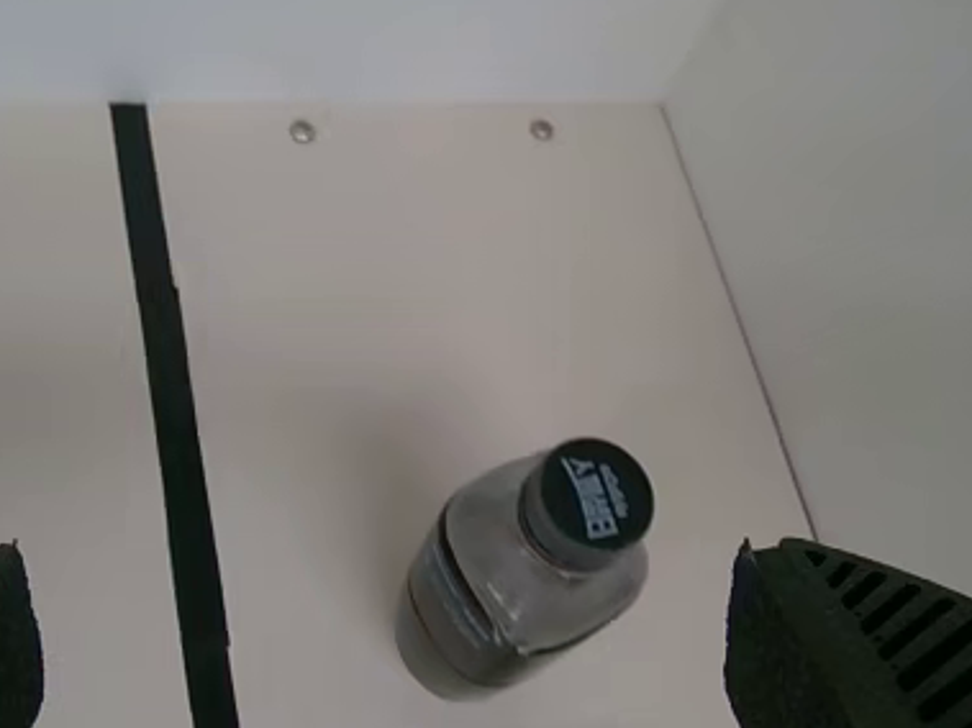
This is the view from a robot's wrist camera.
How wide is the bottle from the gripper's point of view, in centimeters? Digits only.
6.6
